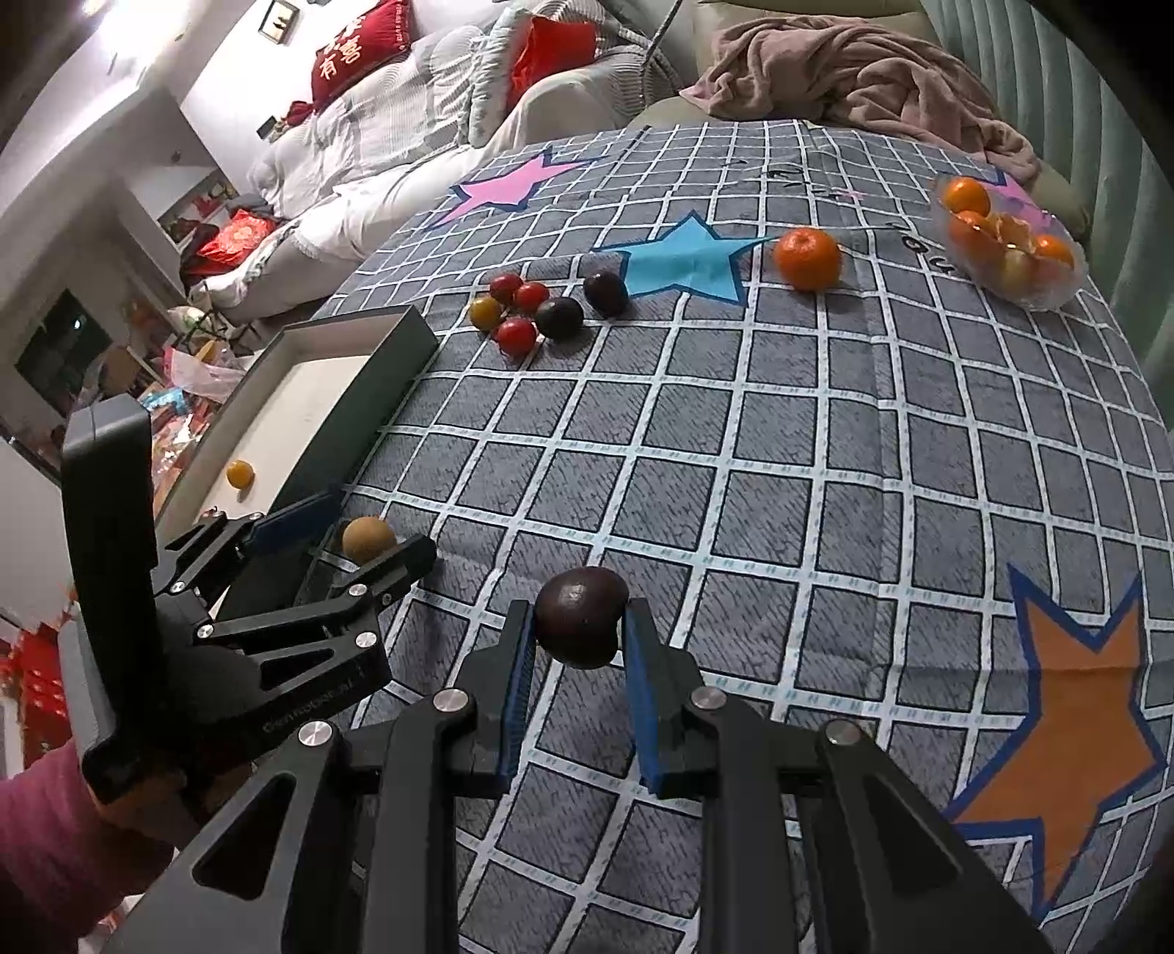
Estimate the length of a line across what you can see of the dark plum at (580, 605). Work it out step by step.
Physical size ≈ 2.7 cm
Opposite edges: (568, 663), (589, 567)
Size in the image = sqrt((589 - 568)^2 + (663 - 567)^2) = 98 px
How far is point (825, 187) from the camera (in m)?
0.263
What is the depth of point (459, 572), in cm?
18.8
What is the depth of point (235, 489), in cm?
29.0
